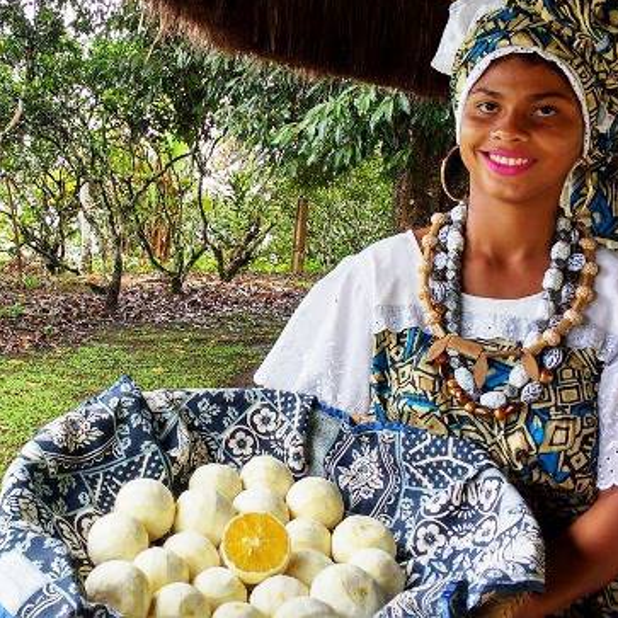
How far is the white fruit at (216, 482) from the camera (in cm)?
114.7
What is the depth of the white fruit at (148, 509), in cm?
107.3
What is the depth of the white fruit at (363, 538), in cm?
106.9
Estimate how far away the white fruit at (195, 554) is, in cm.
102.6
